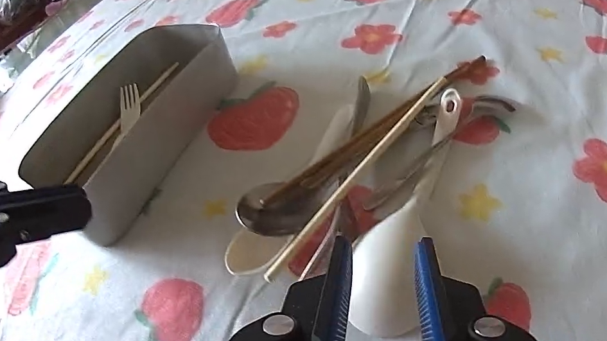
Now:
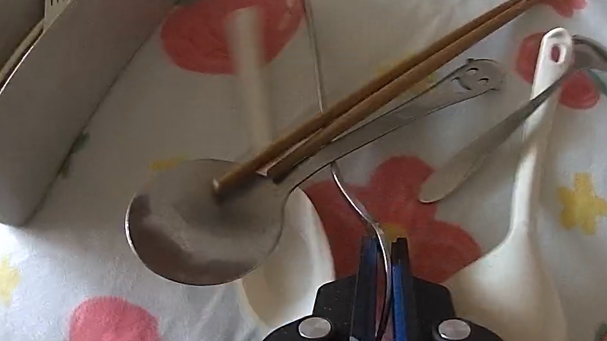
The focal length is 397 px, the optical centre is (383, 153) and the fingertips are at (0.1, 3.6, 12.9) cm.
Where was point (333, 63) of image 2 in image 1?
[316, 140]
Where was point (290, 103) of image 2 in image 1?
[290, 166]
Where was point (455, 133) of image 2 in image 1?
[385, 170]
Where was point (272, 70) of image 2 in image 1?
[279, 146]
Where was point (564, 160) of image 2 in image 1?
[464, 177]
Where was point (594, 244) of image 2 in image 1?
[488, 227]
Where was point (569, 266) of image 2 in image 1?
[466, 242]
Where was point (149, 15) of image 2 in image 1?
[200, 116]
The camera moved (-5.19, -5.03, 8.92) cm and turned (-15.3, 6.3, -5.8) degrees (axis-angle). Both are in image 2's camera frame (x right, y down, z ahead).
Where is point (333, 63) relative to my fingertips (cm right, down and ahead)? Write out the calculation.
In image 1: (316, 140)
Lens distortion: small
Corrected for the turn = (316, 140) rotated by (15.3, -6.3, 5.8) degrees = (273, 19)
Disparity in x = 273 - 333 = -60 px
Pixels from centre = 273 - 383 = -110 px
Depth = (focal length × move right - pixels from centre × move ahead) / disparity = (397 × (-5.19) - (-110) × 8.92) / (-60) = (-2060.43 - (-981.2)) / (-60) = -1079.23 / (-60) = 18.0 cm
Right of the camera = (x - centre x) × depth / focal length = (333 - 383) × 18.0 / 397 = -2.3 cm
Down from the camera = (y - centre y) × depth / focal length = (63 - 153) × 18.0 / 397 = -4.1 cm
Offset = (right, down, depth) - fingertips = (-2.3, -4.1, 18.0) - (0.1, 3.6, 12.9) = (-2.4, -7.7, 5.1) cm
Between the fingers? no
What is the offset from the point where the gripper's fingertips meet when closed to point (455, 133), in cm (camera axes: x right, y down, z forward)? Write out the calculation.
In image 1: (385, 170)
Lens distortion: small
Corrected for the turn = (385, 170) rotated by (15.3, -6.3, 5.8) degrees = (344, 60)
Disparity in x = 344 - 455 = -111 px
Pixels from centre = 344 - 383 = -39 px
Depth = (focal length × move right - pixels from centre × move ahead) / disparity = (397 × (-5.19) - (-39) × 8.92) / (-111) = (-2060.43 - (-347.88)) / (-111) = -1712.55 / (-111) = 15.4 cm
Right of the camera = (x - centre x) × depth / focal length = (455 - 383) × 15.4 / 397 = 2.8 cm
Down from the camera = (y - centre y) × depth / focal length = (133 - 153) × 15.4 / 397 = -0.8 cm
Offset = (right, down, depth) - fingertips = (2.8, -0.8, 15.4) - (0.1, 3.6, 12.9) = (2.7, -4.4, 2.5) cm
Between the fingers? no
